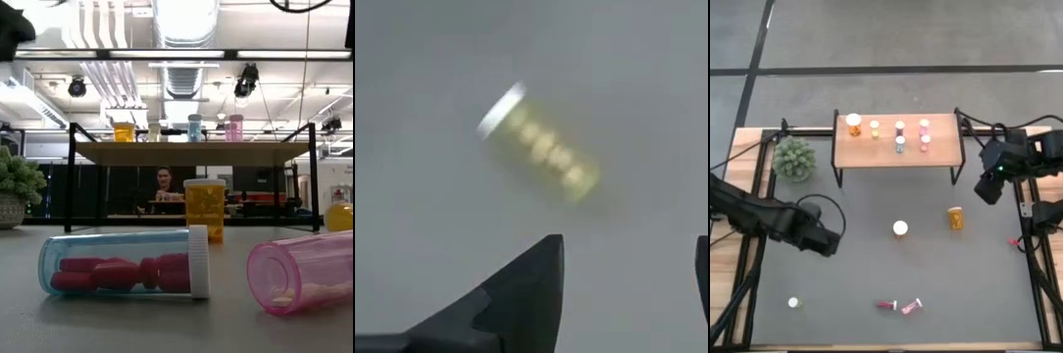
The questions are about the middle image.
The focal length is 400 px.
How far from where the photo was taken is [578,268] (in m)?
0.252

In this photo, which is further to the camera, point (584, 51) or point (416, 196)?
point (416, 196)

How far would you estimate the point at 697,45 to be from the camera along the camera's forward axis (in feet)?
0.697

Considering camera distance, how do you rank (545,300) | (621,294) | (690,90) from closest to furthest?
(545,300) → (690,90) → (621,294)

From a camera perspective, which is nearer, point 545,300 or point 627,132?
point 545,300

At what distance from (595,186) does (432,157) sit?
0.099m

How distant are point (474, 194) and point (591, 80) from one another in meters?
0.097

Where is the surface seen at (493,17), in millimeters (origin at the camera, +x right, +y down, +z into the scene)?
(-20, -87, 227)

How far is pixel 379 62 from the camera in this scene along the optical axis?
243 millimetres

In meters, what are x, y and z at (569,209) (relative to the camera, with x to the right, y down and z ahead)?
(0.024, 0.020, 0.245)

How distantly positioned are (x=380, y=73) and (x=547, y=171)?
0.360 feet

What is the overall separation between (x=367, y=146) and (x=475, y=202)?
71 millimetres

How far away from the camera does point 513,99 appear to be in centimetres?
23.5

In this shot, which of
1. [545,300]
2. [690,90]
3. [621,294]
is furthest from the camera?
[621,294]

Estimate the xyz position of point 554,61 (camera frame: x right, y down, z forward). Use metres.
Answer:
(0.014, -0.065, 0.227)

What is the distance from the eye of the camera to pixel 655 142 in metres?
0.228

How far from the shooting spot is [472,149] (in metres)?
0.246

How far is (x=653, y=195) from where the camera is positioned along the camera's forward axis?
0.771 ft

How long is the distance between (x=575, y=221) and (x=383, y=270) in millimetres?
127

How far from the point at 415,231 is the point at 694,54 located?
19.8 centimetres

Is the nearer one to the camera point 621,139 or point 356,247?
point 621,139

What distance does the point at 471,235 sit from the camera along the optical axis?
258 mm

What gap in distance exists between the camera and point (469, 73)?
236mm
